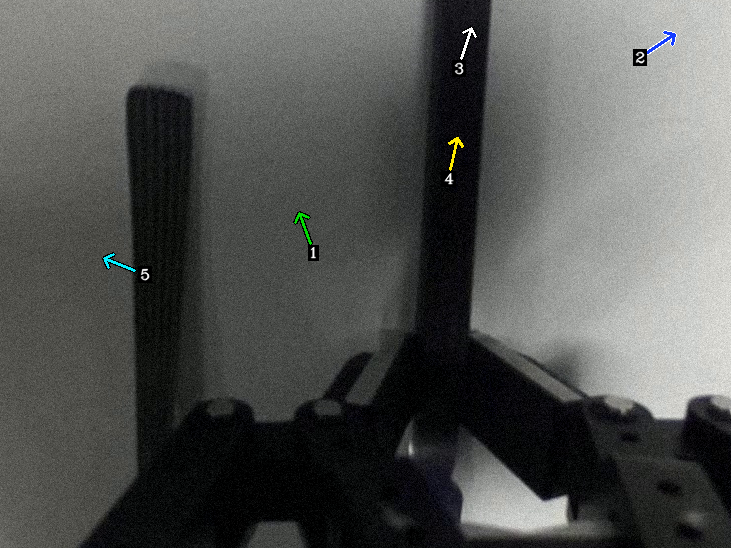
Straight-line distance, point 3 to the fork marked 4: 2.2 cm.
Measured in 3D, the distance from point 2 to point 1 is 8.6 cm.
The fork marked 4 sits 14.6 cm from the camera.
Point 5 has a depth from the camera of 15.0 cm.
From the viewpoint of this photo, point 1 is 15.2 cm away.
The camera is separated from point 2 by 14.8 cm.
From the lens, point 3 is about 14.0 cm away.
